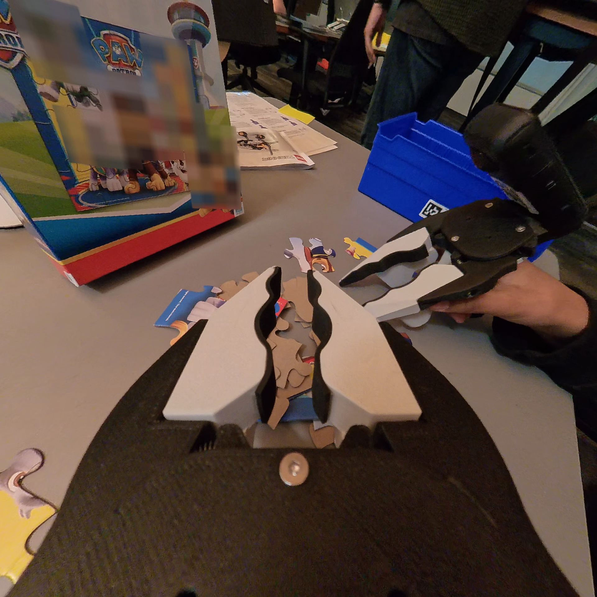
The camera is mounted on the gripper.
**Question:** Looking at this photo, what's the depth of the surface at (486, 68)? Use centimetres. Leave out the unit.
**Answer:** 115.2

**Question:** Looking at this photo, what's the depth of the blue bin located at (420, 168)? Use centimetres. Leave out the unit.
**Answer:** 36.9

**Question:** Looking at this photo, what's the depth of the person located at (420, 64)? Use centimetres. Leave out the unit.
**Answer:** 88.3

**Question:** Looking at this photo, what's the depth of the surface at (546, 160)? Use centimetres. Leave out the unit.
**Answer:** 15.2

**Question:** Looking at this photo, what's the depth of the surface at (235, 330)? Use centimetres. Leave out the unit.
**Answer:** 9.1

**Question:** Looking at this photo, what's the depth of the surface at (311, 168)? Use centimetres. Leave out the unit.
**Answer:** 45.7

